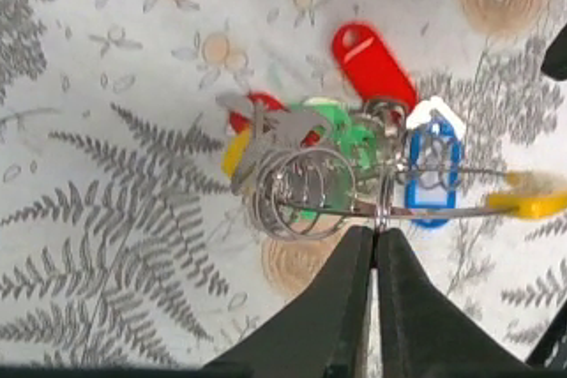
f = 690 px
- To get the yellow tag @ column 543, row 195 over to the red tag @ column 361, row 53, would it have to go right or left in the image?
A: right B: left
- B
- Quick check: is the red tag @ column 361, row 53 less than 0.35 in wide?
A: No B: Yes
- A
- quick one: in the image, would the red tag @ column 361, row 53 go down or up to get to the yellow tag @ column 543, row 195?
A: up B: down
- B
